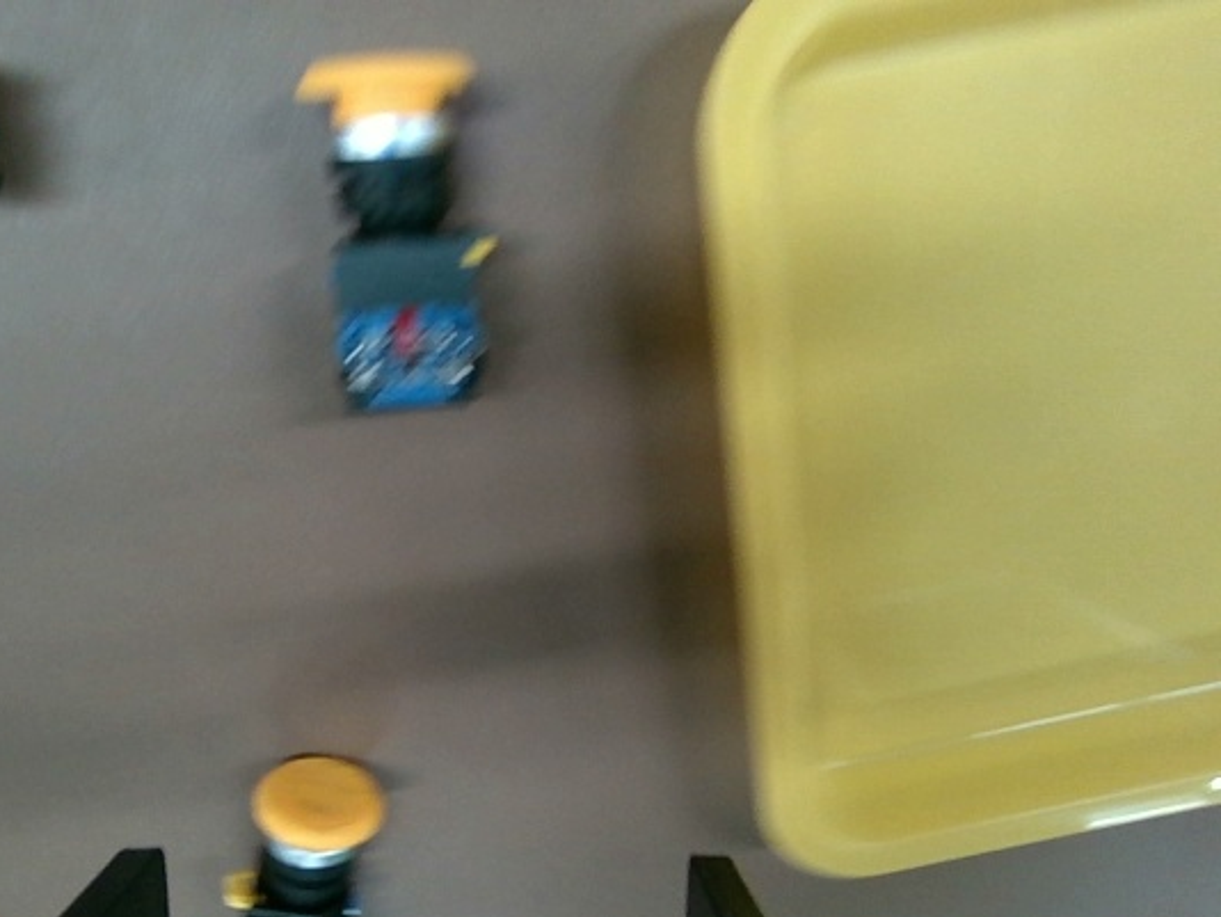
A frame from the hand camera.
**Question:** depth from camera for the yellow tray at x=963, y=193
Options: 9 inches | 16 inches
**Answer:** 9 inches

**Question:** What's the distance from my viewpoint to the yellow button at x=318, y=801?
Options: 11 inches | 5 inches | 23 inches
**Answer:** 11 inches

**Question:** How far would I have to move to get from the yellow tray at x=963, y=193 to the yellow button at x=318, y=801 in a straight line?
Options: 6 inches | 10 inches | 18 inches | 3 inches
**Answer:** 10 inches

